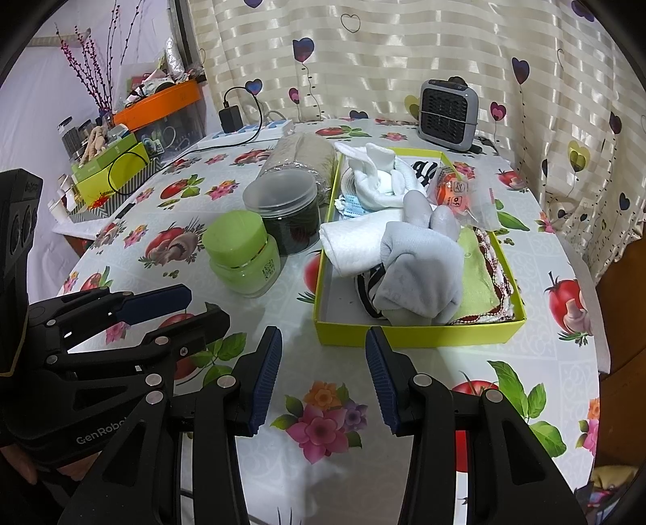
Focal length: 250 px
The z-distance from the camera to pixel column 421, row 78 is 0.407 meters.
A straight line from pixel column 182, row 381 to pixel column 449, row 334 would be 0.205 meters long.
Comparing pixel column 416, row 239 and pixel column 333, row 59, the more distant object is pixel column 333, row 59.
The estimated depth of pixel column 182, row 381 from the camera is 0.164 meters.
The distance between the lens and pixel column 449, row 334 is 0.145 meters.
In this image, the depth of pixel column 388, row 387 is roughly 0.078 meters.
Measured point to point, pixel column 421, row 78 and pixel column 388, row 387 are 0.617 meters apart.
